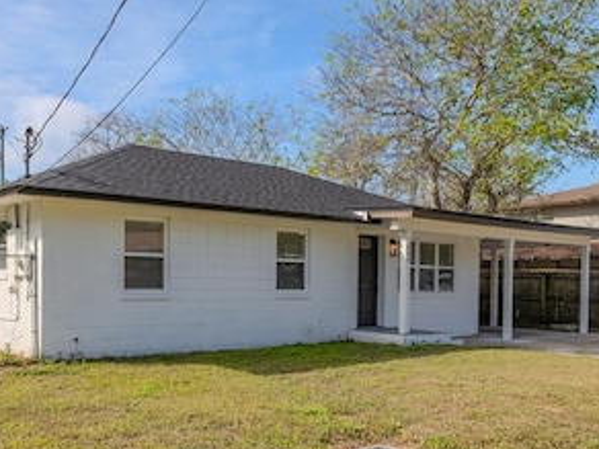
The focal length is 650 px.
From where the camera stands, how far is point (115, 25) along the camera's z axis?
10.1 m

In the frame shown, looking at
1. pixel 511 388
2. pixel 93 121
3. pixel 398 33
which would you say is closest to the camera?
pixel 511 388

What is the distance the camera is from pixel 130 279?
10.4 meters

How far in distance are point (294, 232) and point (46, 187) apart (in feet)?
17.7

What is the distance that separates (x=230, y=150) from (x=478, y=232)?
18.1 meters

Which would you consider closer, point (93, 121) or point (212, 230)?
point (212, 230)

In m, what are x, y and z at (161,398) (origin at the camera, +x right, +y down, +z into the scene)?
(-1.55, 1.94, 6.92)

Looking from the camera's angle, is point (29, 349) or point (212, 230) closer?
point (29, 349)

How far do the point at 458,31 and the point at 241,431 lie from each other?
808 inches

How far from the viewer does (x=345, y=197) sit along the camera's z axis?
15.5 metres

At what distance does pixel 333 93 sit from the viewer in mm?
24623

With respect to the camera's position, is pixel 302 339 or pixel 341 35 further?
pixel 341 35

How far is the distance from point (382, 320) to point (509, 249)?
10.5ft

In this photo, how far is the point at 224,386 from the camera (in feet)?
25.7

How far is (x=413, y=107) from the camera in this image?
24112 millimetres

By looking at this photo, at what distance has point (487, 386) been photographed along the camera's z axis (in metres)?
8.43

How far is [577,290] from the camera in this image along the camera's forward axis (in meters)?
21.3

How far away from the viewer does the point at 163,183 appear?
37.0ft

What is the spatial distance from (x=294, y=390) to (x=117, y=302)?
3812 mm

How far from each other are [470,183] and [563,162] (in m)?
3.13

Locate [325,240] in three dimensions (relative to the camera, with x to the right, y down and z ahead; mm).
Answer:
(466, 362, 13434)

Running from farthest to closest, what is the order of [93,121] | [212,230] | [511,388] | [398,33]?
[93,121]
[398,33]
[212,230]
[511,388]

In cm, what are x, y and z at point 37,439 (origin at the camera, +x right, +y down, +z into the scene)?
(-220, 181, 504)
